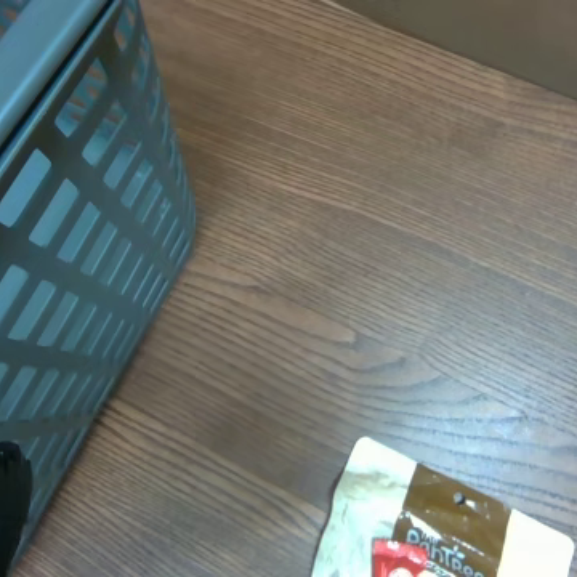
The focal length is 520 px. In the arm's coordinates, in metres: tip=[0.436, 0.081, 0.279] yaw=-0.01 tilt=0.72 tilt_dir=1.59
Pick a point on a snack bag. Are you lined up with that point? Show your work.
Snack bag: at (399, 504)
Spot straight below the gripper: (307, 443)
Gap right in the image ≈ 0.062 m
Gap up in the image ≈ -0.038 m
Image right, in the arm's axes = (cos(yaw), sin(yaw)) = (cos(-0.01), sin(-0.01)) = (1.000, -0.010)
Image up, in the arm's axes = (-sin(yaw), cos(yaw)) = (0.010, 1.000)
Move = gap right × image right + gap up × image up = 0.062 × (1.000, -0.010) + (-0.038) × (0.010, 1.000) = (0.062, -0.039) m
Goal = tip + move = (0.436, 0.081) + (0.062, -0.039) = (0.498, 0.042) m
Distance to move = √(0.062² + (-0.039)²) = 0.073 m
Lined up (within 0.02 m)? 0.073 ≥ 0.02, so no
